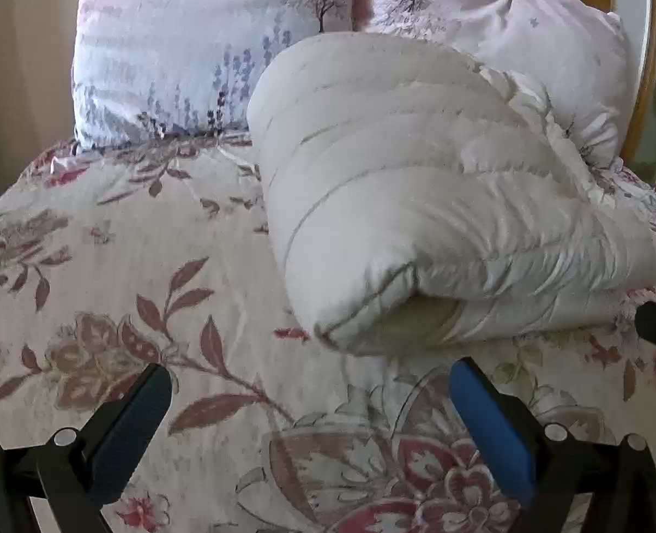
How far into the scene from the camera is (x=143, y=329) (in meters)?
0.171

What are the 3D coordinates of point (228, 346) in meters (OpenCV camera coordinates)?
(-0.052, 0.042, 0.170)

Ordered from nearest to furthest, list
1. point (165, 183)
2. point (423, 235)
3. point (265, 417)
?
point (423, 235) < point (265, 417) < point (165, 183)

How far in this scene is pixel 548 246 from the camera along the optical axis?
0.121 m

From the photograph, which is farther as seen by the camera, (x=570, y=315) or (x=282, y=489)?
(x=570, y=315)

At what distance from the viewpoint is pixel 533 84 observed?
9.97 inches

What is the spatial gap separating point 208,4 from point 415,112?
31.1 cm

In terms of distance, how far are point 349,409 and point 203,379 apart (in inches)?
2.88

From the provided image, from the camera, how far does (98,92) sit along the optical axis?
0.311 metres

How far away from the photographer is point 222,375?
0.156m

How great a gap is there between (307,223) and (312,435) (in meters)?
0.093

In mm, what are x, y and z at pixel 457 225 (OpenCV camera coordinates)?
(45, -14, 111)

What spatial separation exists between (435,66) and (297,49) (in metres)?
0.115

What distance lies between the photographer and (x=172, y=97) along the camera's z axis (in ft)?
1.109

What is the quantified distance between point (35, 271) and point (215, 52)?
0.991 feet

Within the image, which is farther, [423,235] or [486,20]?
[486,20]

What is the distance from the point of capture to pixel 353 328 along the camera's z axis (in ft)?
0.387

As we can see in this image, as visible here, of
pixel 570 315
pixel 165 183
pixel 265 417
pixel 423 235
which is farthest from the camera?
pixel 165 183

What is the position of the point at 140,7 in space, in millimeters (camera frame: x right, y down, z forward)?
(-220, -314, 266)

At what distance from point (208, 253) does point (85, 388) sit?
124 millimetres

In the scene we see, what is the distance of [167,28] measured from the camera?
289mm

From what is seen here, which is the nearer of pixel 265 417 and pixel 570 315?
pixel 265 417

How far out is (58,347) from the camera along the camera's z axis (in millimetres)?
150
